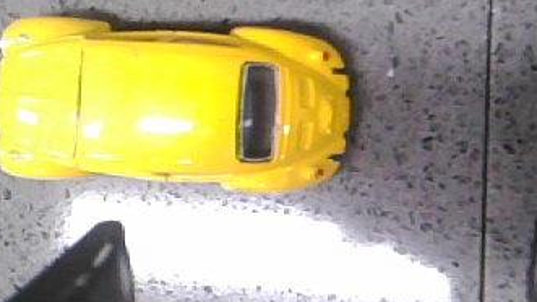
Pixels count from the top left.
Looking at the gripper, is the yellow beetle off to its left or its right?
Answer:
Left
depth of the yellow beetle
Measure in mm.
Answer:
208 millimetres
